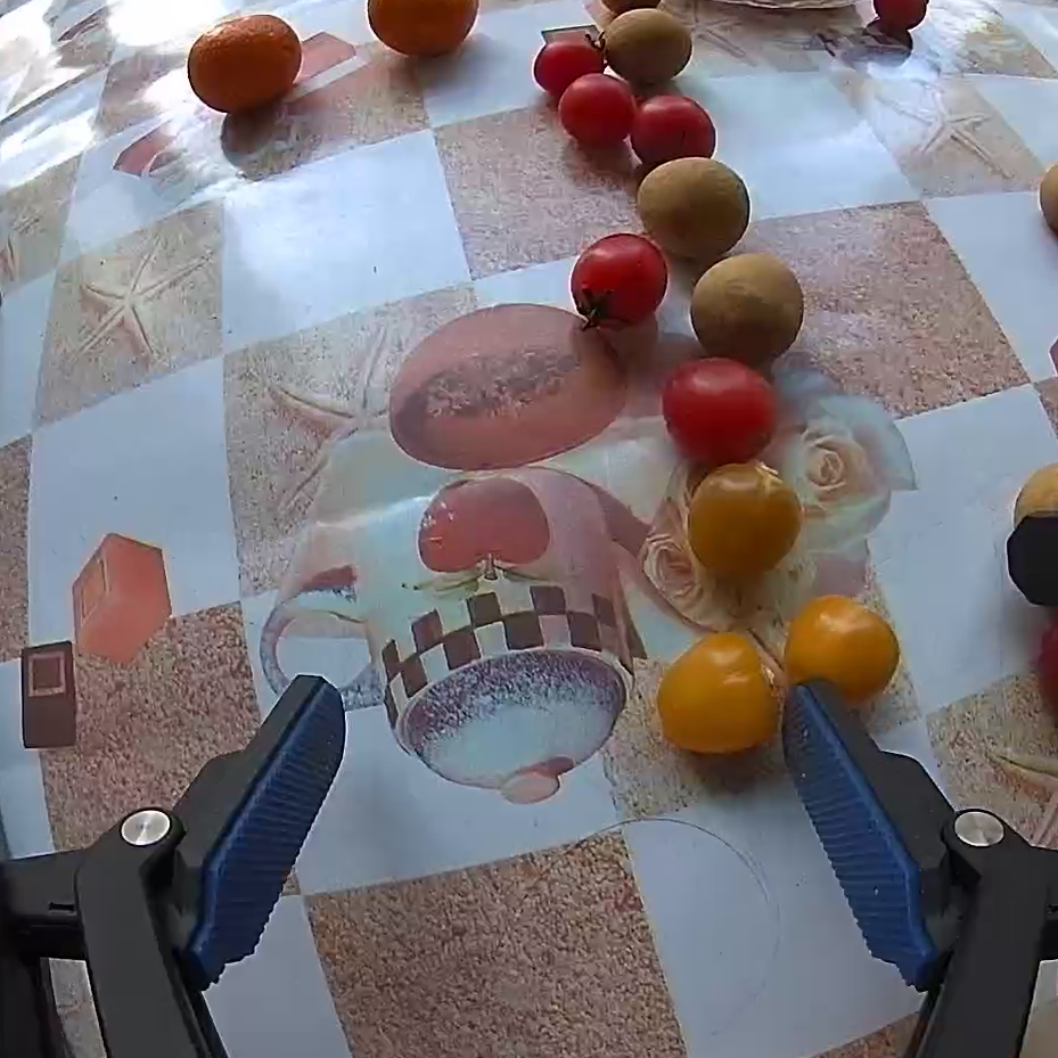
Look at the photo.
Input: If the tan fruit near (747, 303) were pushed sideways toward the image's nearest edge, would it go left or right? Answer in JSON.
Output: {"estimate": "right"}
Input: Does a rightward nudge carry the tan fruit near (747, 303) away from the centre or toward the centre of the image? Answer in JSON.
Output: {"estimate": "away from the centre"}
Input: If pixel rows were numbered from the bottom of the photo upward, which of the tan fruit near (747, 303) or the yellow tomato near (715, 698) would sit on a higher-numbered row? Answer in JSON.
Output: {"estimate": "the tan fruit"}
